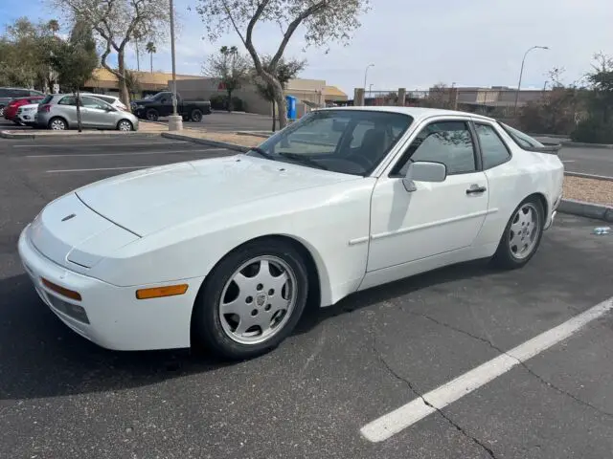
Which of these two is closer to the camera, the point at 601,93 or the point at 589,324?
the point at 589,324

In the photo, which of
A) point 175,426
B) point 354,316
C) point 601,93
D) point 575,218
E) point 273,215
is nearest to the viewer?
point 175,426

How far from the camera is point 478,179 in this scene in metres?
4.03

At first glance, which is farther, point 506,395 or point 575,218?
point 575,218

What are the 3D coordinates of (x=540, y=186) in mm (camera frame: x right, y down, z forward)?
(2144, -390, 4609)

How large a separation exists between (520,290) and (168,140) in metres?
16.0

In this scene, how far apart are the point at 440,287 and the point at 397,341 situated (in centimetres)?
113

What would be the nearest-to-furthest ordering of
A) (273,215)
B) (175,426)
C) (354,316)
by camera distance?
(175,426) → (273,215) → (354,316)

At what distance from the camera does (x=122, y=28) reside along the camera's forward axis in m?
29.6

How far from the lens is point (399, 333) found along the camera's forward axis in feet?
11.1

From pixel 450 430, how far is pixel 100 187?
2.64m

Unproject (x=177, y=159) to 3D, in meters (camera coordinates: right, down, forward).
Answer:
(-3.23, -1.77, 12.64)

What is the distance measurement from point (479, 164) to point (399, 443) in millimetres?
2552

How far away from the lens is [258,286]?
290cm

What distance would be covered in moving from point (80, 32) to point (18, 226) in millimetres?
23272

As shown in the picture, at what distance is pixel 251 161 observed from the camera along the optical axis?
3.99m

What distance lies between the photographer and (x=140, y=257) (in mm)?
2455

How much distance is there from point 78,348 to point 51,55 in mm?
18391

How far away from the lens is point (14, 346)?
2.99 metres

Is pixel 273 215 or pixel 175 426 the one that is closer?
pixel 175 426

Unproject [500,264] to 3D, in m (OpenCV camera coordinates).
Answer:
(1.78, 0.32, 4.62)

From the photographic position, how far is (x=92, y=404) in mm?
2510

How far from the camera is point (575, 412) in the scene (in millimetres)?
2605
